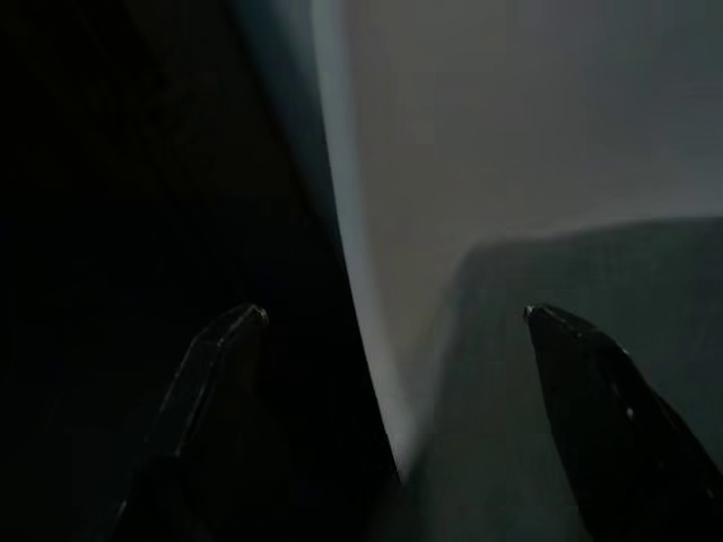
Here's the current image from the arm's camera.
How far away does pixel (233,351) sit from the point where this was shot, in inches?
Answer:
3.4
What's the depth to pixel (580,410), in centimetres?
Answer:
8.5
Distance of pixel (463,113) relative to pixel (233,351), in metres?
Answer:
0.260
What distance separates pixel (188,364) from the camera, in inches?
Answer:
3.1
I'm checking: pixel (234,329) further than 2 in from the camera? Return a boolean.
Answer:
true
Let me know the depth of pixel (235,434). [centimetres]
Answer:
8.6
